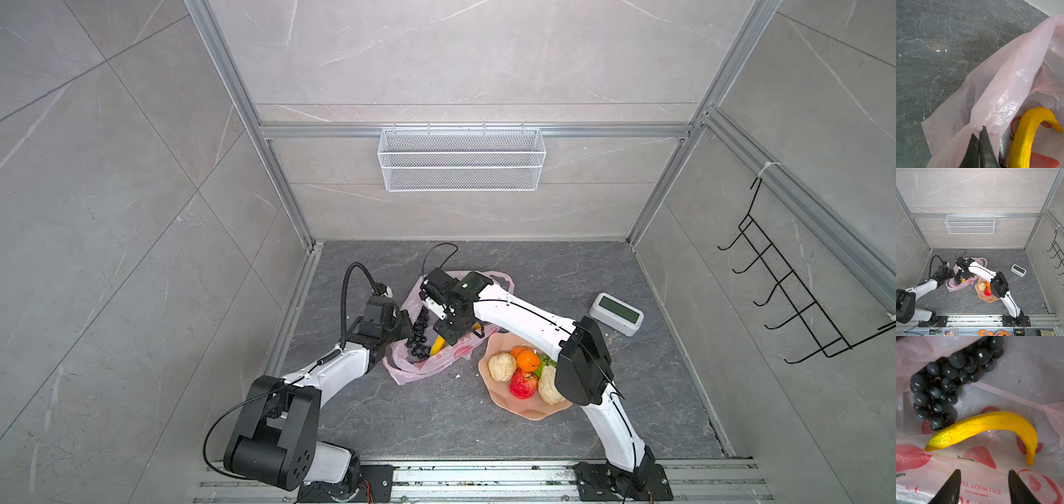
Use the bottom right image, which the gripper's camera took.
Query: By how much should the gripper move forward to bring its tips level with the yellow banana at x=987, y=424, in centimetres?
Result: 6.1
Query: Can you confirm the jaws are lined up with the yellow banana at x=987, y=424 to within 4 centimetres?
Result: Yes
